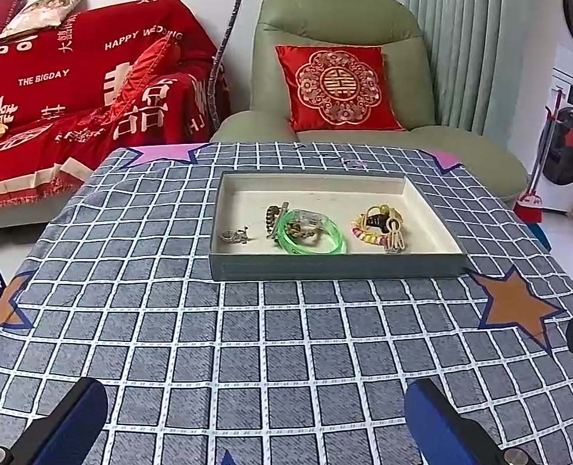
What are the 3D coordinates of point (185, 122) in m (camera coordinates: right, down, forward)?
(-0.302, -0.344, 1.039)

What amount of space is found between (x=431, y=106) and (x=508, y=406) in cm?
143.5

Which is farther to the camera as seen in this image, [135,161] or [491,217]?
[135,161]

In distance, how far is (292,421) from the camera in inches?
9.43

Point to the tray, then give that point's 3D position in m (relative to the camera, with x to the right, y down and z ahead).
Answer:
[333,266], at (0.048, 0.034, 0.366)

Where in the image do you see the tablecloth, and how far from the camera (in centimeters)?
(251,345), 30.0 centimeters

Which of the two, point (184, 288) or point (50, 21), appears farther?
point (50, 21)

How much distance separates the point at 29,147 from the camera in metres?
1.048

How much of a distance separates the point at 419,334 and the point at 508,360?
102 mm

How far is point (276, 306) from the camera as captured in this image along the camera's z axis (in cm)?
34.0

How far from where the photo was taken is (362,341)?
1.014 ft

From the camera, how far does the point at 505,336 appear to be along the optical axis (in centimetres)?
31.7

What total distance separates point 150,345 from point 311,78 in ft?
3.775

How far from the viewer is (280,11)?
51.26 inches

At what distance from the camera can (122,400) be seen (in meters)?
0.239

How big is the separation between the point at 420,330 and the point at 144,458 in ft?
0.883

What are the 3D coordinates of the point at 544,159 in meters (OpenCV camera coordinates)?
(1.225, -0.384, 1.361)

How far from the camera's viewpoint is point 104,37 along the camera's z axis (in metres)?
1.384

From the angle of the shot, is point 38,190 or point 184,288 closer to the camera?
point 184,288
